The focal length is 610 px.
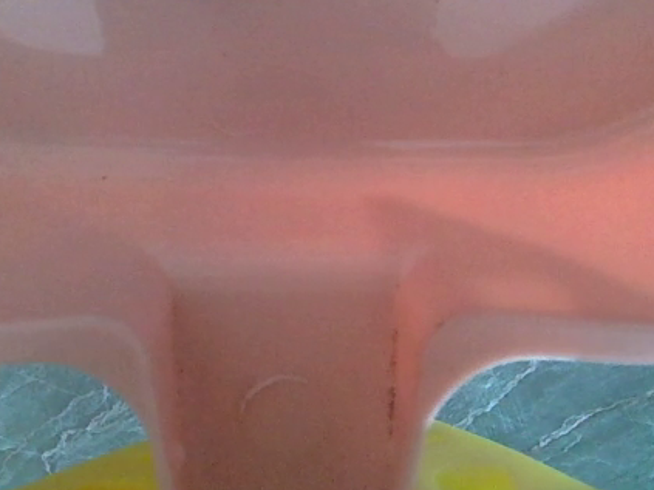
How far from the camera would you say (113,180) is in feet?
0.232

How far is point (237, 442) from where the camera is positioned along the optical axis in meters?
0.062

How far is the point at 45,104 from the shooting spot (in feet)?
0.238

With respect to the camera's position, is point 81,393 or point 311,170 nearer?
point 311,170

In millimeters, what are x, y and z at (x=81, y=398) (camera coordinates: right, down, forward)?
(-49, 31, 119)

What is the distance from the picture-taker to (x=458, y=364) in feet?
0.192

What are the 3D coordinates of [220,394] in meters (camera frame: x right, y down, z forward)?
(-0.011, 0.015, 0.060)

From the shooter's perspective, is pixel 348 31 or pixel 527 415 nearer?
pixel 348 31

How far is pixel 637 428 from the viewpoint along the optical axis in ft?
0.499

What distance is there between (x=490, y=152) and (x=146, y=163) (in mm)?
43

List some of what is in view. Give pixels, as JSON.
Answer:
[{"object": "pink plastic dustpan", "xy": [286, 183]}]

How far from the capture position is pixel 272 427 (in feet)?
0.202

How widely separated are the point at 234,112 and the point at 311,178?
0.013m

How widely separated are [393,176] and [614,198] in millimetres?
25

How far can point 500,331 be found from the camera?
0.191 ft

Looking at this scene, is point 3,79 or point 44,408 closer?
point 3,79

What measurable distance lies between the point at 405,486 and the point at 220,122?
4.7cm

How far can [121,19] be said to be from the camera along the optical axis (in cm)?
6.9
